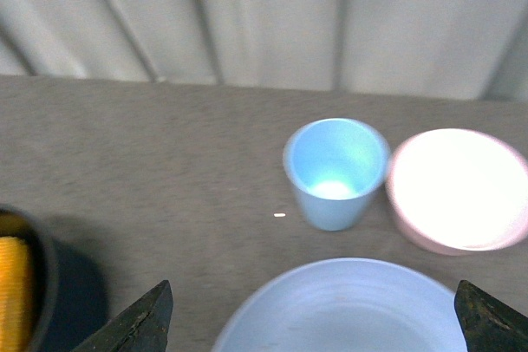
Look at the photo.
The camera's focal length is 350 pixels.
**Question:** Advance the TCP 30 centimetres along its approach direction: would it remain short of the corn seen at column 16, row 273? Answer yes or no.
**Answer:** No.

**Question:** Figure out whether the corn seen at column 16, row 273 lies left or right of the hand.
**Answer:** Left, I think.

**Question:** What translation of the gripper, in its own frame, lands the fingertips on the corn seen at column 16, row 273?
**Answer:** The gripper should go 21.3 centimetres left, 10.5 centimetres down and 13.1 centimetres forward.

